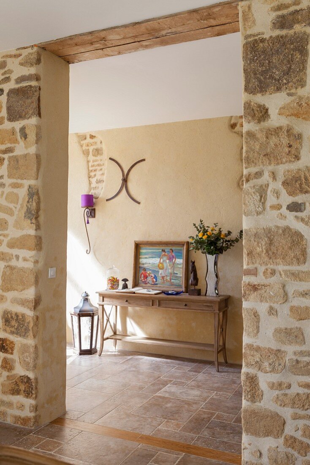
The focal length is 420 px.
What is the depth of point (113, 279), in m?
5.273
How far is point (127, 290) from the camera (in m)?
5.070
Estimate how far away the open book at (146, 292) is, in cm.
498.0
